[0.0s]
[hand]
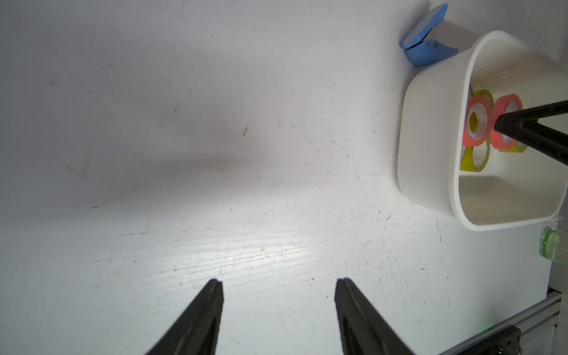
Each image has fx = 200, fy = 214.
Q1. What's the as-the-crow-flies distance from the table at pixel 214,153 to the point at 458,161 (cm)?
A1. 19.0 cm

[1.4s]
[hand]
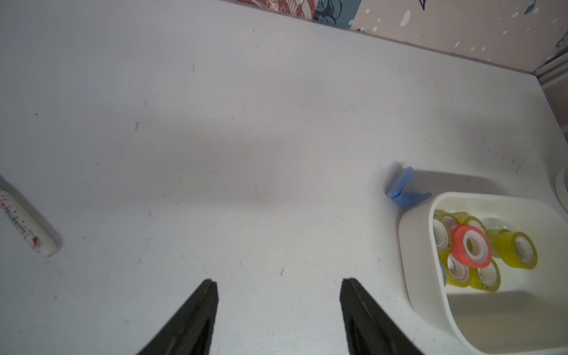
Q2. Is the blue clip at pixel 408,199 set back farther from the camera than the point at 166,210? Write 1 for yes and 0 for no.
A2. 1

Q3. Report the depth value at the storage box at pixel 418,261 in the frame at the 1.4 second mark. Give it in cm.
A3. 24.5 cm

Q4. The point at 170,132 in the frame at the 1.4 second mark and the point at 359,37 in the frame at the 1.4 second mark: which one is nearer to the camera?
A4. the point at 170,132 in the frame at the 1.4 second mark

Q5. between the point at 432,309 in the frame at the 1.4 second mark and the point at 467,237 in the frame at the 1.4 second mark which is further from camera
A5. the point at 467,237 in the frame at the 1.4 second mark

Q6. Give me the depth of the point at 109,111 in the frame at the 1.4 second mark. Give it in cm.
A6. 25.7 cm

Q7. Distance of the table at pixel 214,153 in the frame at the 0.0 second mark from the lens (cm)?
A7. 15.3 cm

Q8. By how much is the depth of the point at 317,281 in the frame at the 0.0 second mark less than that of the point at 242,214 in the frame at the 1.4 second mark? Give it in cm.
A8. 5.3 cm

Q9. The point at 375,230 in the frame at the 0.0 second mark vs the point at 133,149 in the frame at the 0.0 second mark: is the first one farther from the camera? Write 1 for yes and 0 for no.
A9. 1

